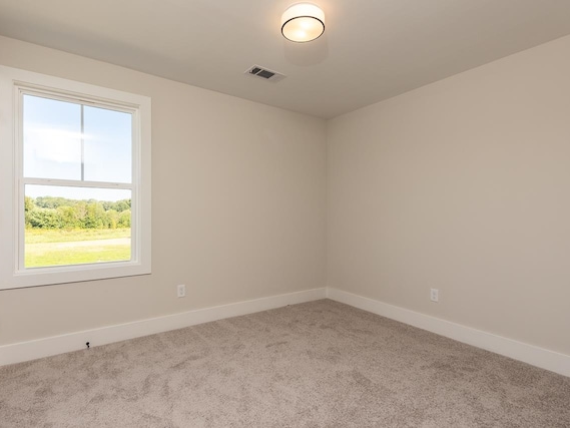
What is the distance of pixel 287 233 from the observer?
13.8 ft

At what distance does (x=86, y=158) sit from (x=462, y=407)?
11.3ft

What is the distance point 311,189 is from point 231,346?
234 centimetres

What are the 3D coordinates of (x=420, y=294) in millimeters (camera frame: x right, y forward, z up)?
(1420, 3460, -844)

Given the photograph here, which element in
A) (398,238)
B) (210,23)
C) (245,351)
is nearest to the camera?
(210,23)

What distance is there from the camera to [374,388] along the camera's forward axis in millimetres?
2212

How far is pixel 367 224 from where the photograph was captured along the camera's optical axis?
4049mm

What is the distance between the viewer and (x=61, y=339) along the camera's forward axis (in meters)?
2.67

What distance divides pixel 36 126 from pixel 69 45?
724mm

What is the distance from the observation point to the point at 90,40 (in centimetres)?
254

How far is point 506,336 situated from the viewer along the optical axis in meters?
2.80

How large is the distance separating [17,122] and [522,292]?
4.31m

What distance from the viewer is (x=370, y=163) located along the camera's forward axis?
4016 mm

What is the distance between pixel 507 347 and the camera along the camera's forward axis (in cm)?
277

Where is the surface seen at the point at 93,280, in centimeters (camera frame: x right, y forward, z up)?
(-171, 285, -59)

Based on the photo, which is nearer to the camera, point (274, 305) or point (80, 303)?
point (80, 303)

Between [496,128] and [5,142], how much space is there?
4023mm

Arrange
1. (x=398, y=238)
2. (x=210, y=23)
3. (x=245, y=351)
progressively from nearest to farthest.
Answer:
(x=210, y=23), (x=245, y=351), (x=398, y=238)

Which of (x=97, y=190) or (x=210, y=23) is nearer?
(x=210, y=23)

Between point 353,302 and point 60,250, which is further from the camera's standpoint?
point 353,302

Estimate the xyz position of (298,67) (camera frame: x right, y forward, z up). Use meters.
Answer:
(0.12, 3.00, 1.35)

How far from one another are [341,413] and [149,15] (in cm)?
288

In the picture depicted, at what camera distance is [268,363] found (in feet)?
8.36
